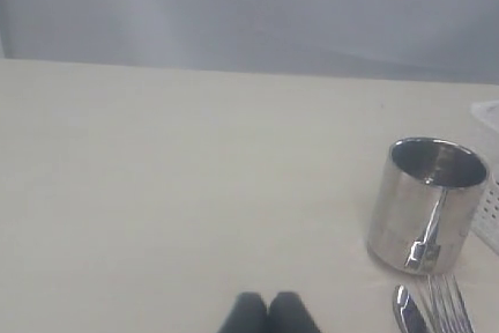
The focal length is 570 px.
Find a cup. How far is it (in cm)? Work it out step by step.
Location: (421, 167)
Endpoints: (409, 272), (444, 141)
Apparent size = √((444 − 409)² + (272 − 141)²) = 136 px
Physical size ≈ 9.9 cm
Distance from the camera = focal length × physical size / apparent size = 570 × 9.9 / 136 = 41.5 cm
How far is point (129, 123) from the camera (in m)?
0.561
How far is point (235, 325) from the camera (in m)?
0.098
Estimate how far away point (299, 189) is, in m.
0.491
